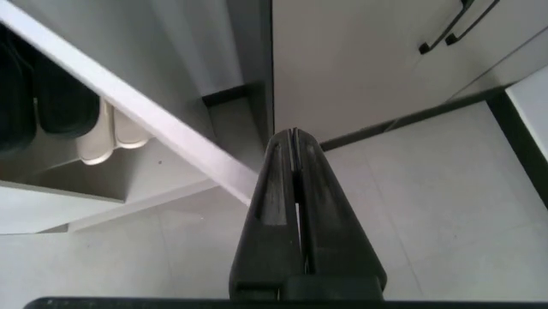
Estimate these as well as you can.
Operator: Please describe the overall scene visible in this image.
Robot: The image looks down on a pale tiled floor beside light-coloured cabinets, two of whose dark handles are visible at the upper right. On the left, an open shelving unit holds dark and cream-coloured footwear. A black gripper extends into the view from the bottom edge.
Operator: what is distance between the point at (419,136) and the black slippers @ (34,94)
(in inches)
Robot: about 44.6 inches
Operator: Is the point at (106,116) nearer to the camera than the black slippers @ (34,94), or the other way round?
Robot: the black slippers @ (34,94)
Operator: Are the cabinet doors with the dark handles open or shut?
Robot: The cabinet doors with the dark handles are shut.
Operator: depth of the point at (419,136)
(in inches)
Robot: about 42.0 inches
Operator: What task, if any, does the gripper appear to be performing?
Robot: No specific task is evident, as the gripper is simply positioned above the floor near the cabinets without visibly holding anything.
